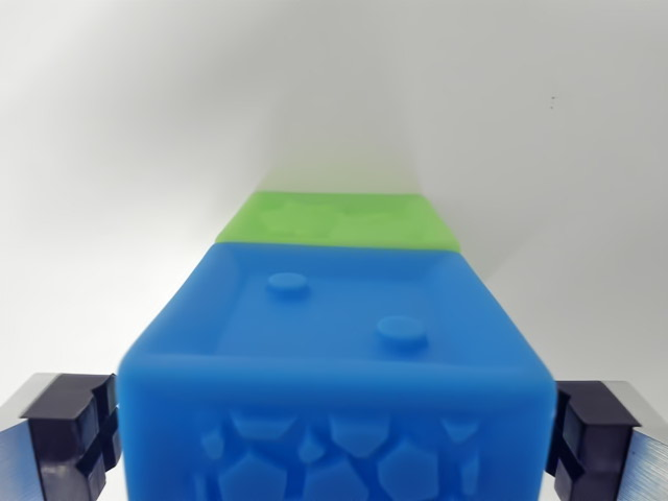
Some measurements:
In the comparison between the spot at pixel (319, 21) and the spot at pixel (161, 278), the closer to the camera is the spot at pixel (319, 21).
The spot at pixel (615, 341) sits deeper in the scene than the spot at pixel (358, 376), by 4 inches.
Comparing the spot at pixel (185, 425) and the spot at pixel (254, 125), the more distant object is the spot at pixel (254, 125).
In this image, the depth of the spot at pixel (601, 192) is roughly 6 inches.
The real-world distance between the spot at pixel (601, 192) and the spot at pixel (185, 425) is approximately 6 inches.
